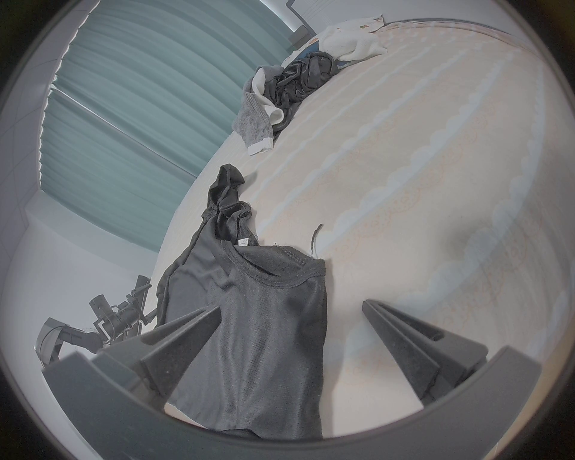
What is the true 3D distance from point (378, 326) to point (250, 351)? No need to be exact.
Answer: 12 cm
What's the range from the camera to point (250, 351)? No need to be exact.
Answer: 12 cm
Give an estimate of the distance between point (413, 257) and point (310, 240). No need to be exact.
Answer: 8 cm
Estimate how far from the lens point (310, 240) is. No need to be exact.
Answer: 14 cm
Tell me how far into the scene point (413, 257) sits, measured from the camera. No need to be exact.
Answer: 8 cm
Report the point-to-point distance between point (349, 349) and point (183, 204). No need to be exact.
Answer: 133 cm
